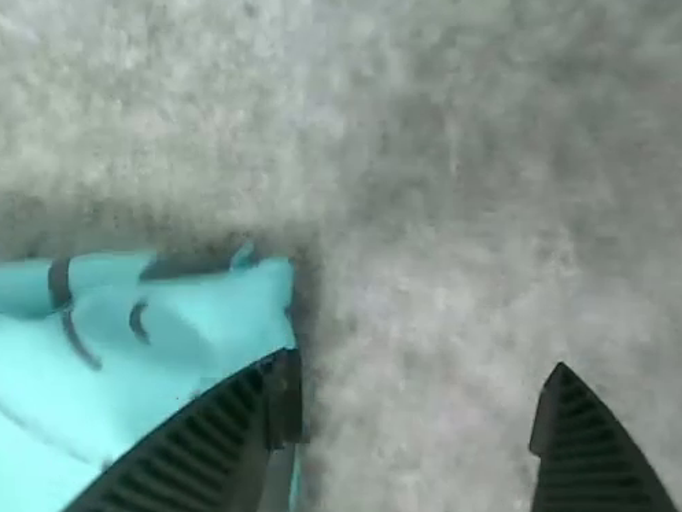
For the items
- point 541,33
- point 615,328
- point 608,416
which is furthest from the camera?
point 615,328

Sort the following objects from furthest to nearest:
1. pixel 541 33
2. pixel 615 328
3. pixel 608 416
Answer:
1. pixel 615 328
2. pixel 541 33
3. pixel 608 416

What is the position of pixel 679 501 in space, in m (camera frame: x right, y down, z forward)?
(0.093, 0.068, 0.169)

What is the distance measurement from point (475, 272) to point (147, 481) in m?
0.09

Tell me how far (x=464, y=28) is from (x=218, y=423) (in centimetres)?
9.1

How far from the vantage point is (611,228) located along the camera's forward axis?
142mm

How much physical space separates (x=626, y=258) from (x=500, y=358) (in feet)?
0.12

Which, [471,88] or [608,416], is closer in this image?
[608,416]

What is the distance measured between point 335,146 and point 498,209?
0.131 ft

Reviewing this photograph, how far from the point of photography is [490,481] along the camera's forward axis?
168mm

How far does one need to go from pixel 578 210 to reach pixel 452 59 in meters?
0.04

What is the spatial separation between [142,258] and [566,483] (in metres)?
0.10

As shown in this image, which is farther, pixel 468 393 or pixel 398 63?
pixel 468 393

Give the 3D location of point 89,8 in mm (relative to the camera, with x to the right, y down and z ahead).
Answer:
(-52, -51, 130)

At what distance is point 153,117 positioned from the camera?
137 millimetres

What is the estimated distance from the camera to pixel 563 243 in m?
0.14

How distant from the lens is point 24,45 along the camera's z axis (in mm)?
133

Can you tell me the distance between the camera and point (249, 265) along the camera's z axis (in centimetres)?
14.8

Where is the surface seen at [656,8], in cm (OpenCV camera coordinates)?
(6.4, -5.0, 12.6)

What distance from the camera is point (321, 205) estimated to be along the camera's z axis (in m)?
0.14

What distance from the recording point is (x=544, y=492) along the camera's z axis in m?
0.09

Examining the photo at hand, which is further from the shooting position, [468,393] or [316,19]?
[468,393]

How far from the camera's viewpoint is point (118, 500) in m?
0.09
